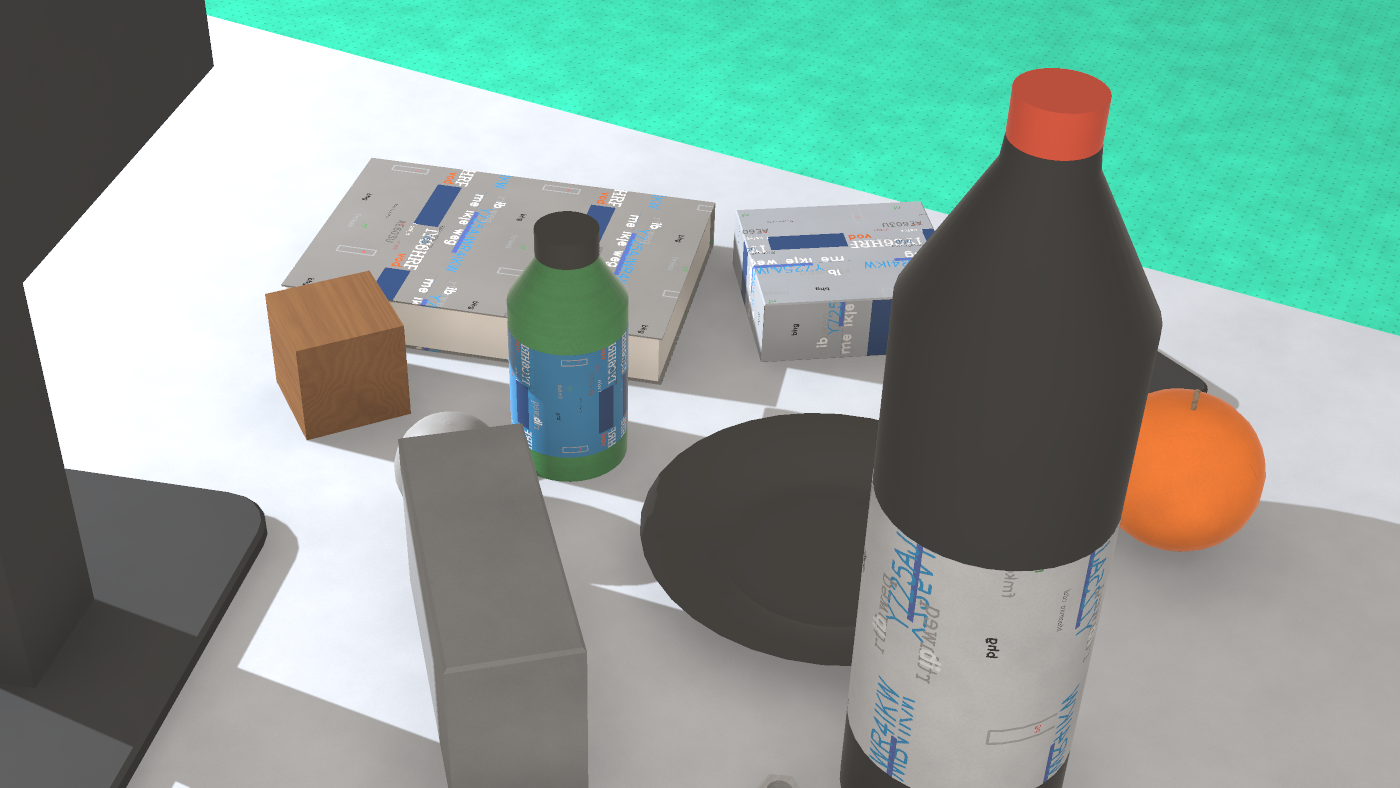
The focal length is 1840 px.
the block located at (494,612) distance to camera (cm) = 70
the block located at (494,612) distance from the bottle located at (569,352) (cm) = 18
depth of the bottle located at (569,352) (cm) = 84
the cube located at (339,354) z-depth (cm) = 89
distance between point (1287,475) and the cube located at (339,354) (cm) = 47
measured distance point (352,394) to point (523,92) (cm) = 239
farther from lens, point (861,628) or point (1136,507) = point (1136,507)
